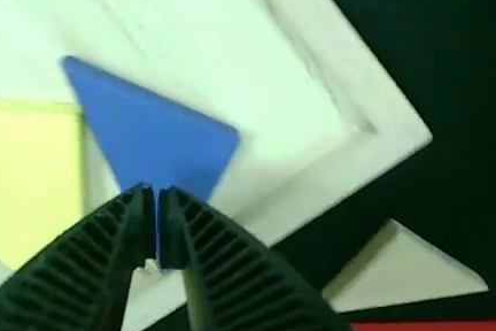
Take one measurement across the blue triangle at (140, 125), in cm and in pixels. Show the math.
True size ≈ 2.5 cm
Endpoints: (117, 179), (154, 93)
Apparent size = sqrt((154 - 117)^2 + (179 - 93)^2) = 94 px
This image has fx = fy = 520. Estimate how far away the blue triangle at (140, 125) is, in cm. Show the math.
Depth = focal length * true size / apparent size = 520 * 2.5 / 94 = 13.8 cm
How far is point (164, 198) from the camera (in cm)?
12.6
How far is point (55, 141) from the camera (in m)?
0.134
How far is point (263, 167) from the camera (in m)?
0.142
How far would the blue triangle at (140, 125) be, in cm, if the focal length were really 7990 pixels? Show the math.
Depth = focal length * true size / apparent size = 7990 * 2.5 / 94 = 212.5 cm
